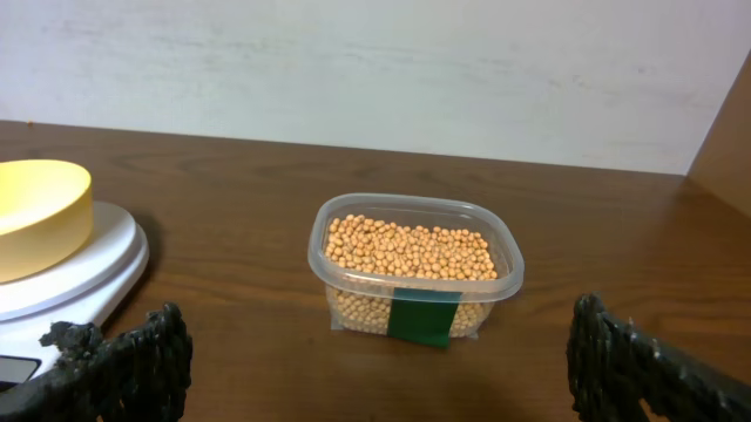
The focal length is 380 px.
Robot, how far are your fingertips from the white scale at [74, 293] (millimeters)? Digits only.
Answer: 270
Robot, how far are your fingertips from the pale-yellow bowl at [45, 185] (millimeters)? Digits only.
Answer: 357
